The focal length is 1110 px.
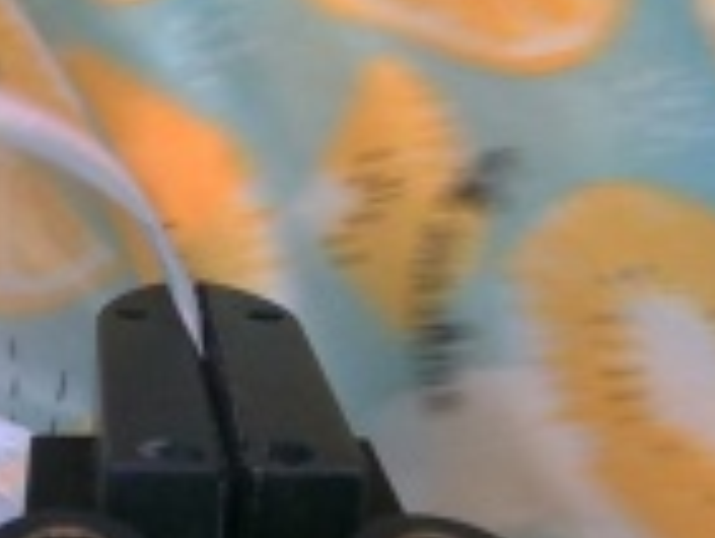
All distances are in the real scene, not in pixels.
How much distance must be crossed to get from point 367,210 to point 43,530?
5.5 centimetres

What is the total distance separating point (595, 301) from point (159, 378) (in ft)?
0.153

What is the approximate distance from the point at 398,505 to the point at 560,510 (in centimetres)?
2.6

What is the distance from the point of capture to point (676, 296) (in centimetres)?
11.6

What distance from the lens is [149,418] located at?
3.09 inches

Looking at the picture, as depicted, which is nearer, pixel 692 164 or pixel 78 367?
pixel 78 367

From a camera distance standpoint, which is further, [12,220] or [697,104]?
[697,104]

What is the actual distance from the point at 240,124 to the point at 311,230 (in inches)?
0.62

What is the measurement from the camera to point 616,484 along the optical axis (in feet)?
0.343

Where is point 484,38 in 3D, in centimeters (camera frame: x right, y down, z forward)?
(1.3, -2.6, 13.0)

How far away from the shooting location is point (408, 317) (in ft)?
0.355

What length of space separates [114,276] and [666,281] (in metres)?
0.053

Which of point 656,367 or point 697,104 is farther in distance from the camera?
point 697,104

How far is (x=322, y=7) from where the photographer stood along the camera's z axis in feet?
0.417

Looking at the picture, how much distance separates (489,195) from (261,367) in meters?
0.039

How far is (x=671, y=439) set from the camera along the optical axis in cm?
10.7

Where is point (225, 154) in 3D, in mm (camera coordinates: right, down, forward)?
(-14, -12, 116)

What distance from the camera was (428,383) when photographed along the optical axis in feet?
0.346

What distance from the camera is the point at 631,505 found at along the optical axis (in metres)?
0.104

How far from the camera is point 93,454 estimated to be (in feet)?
0.260

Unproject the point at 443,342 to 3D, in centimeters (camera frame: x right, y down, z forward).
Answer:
(0.7, 0.7, 10.7)
